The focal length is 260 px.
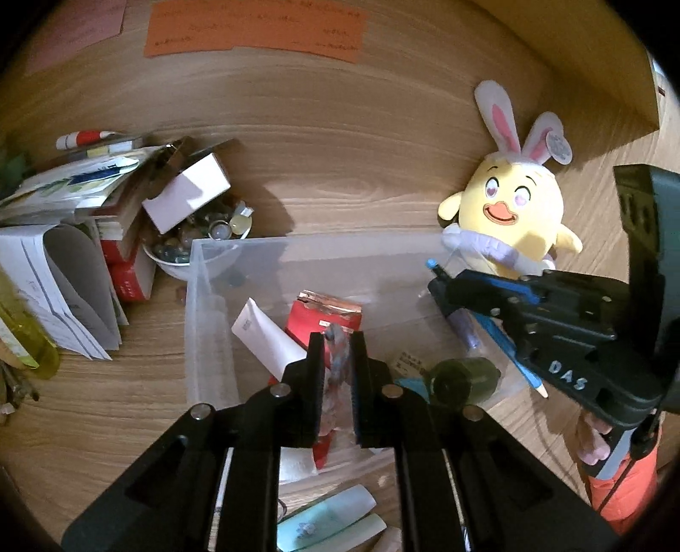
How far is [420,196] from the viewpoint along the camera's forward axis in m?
0.356

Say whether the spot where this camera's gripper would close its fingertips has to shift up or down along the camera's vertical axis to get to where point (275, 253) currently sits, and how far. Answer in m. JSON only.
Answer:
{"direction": "up", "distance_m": 0.051}

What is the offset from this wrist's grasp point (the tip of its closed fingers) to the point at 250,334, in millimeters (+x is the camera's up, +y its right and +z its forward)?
(-10, -67, 54)

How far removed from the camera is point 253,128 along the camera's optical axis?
0.725ft

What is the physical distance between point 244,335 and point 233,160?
6.95 inches

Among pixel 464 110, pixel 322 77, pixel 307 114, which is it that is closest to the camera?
pixel 322 77

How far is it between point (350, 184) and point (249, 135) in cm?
13.6

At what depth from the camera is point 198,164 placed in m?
0.167

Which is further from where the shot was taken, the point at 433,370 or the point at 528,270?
the point at 528,270

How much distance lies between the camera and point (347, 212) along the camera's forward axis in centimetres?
33.5

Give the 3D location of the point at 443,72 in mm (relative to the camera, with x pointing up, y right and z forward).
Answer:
(241, 124, 223)

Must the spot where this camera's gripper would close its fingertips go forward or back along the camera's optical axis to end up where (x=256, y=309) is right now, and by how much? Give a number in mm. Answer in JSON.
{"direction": "forward", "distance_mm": 56}

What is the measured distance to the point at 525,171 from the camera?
0.811 feet

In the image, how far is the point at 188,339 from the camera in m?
0.113

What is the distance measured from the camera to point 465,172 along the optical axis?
34.6cm

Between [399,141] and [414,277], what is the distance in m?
0.165

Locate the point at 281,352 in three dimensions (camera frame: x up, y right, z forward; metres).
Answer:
(-0.055, -0.041, 0.176)

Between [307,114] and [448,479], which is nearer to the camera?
[448,479]

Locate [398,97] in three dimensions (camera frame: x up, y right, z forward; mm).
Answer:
(199, 66, 240)

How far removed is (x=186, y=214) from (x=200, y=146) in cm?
8.7

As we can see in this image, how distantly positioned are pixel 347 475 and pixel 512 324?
10.6 cm

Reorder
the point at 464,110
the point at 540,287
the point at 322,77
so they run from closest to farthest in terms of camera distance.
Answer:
1. the point at 540,287
2. the point at 322,77
3. the point at 464,110

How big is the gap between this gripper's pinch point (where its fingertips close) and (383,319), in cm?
12.7

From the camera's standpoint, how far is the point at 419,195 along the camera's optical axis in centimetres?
35.3

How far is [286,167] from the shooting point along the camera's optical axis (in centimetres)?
26.5

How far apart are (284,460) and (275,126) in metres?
0.277

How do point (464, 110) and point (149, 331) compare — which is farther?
point (464, 110)
